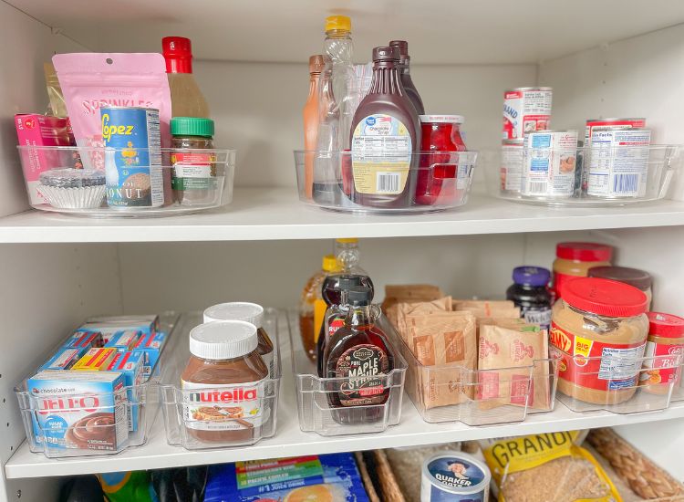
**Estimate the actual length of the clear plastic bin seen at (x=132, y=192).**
About 23.9 cm.

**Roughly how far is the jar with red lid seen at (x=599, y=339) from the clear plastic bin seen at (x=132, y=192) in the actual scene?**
About 58.9 cm.

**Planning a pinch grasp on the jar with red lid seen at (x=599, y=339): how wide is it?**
About 12.0 cm.

